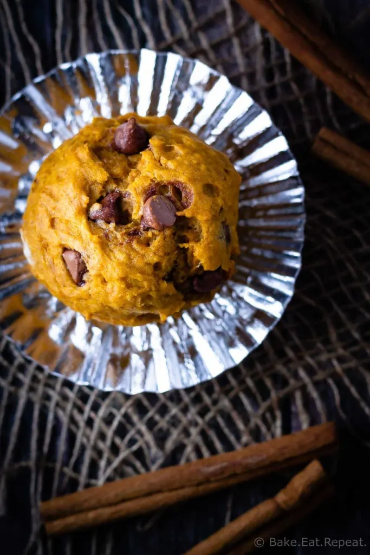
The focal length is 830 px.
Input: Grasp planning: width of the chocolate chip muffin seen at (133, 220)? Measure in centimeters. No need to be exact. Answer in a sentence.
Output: A gripper closing on the chocolate chip muffin seen at (133, 220) needs an opening of about 6 cm.
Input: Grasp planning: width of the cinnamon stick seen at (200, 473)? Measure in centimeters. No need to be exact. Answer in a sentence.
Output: A gripper closing on the cinnamon stick seen at (200, 473) needs an opening of about 1 cm.
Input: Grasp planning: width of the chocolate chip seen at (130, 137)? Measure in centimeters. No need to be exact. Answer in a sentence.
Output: A gripper closing on the chocolate chip seen at (130, 137) needs an opening of about 1 cm.
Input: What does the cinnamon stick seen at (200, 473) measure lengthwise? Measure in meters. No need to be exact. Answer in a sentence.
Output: In the real world, the longest dimension of the cinnamon stick seen at (200, 473) is about 0.09 m.
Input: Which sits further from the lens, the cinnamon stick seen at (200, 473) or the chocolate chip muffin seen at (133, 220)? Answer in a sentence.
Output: In this photo, of the chocolate chip muffin seen at (133, 220) and the cinnamon stick seen at (200, 473), the more distant one is the cinnamon stick.
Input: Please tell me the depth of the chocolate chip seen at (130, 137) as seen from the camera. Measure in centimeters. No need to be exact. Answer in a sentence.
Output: The chocolate chip seen at (130, 137) has a depth from the camera of 22 cm.
